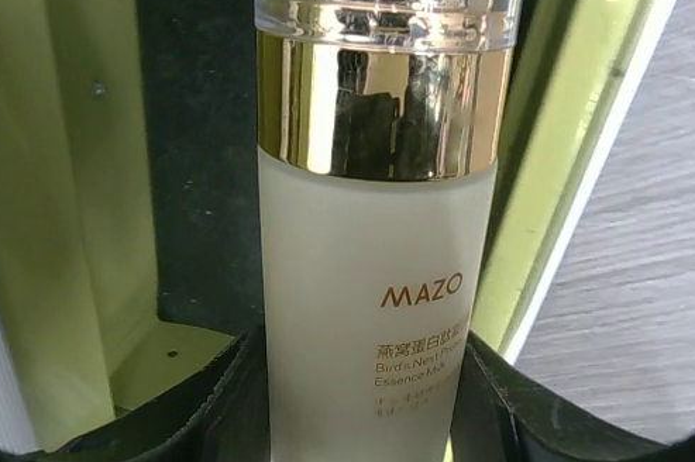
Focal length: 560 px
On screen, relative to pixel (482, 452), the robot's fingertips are higher.
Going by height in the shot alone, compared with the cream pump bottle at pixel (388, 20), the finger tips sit lower.
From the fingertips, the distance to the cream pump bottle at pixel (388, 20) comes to 0.09 metres.
